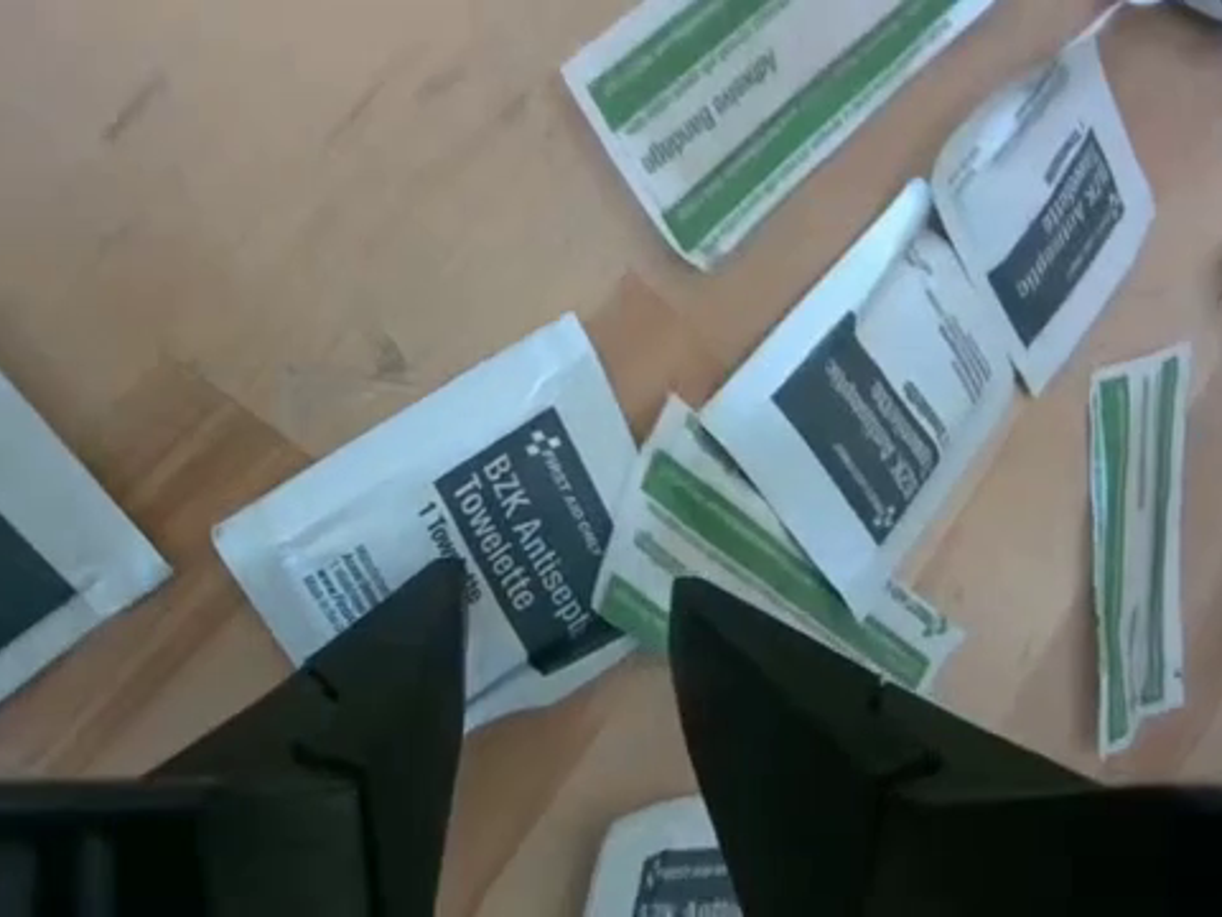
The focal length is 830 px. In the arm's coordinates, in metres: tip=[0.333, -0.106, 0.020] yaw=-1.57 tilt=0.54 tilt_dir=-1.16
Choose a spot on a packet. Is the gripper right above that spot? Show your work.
Packet: at (444, 510)
Where the gripper would land: (532, 592)
Error right in the image ≈ -0.013 m
Error up in the image ≈ 0.013 m
Image right, in the arm's axes = (cos(yaw), sin(yaw)) = (cos(-1.57), sin(-1.57)) = (0.001, -1.000)
Image up, in the arm's axes = (-sin(yaw), cos(yaw)) = (1.000, 0.001)
Move = error right × image right + error up × image up = -0.013 × (0.001, -1.000) + 0.013 × (1.000, 0.001) = (0.013, 0.013) m
New position = tip + move = (0.333, -0.106) + (0.013, 0.013) = (0.346, -0.093) m
Distance to move = √(0.013² + 0.013²) = 0.018 m
Lined up (within 0.02 m)? 0.018 < 0.02, so yes
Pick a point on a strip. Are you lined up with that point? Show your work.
Strip: at (739, 92)
Where the gripper would land: (532, 592)
Error right in the image ≈ 0.032 m
Error up in the image ≈ 0.071 m
Image right, in the arm's axes = (cos(yaw), sin(yaw)) = (cos(-1.57), sin(-1.57)) = (0.001, -1.000)
Image up, in the arm's axes = (-sin(yaw), cos(yaw)) = (1.000, 0.001)
Move = error right × image right + error up × image up = 0.032 × (0.001, -1.000) + 0.071 × (1.000, 0.001) = (0.071, -0.032) m
New position = tip + move = (0.333, -0.106) + (0.071, -0.032) = (0.404, -0.138) m
Distance to move = √(0.071² + (-0.032)²) = 0.078 m
Lined up (within 0.02 m)? 0.078 ≥ 0.02, so no
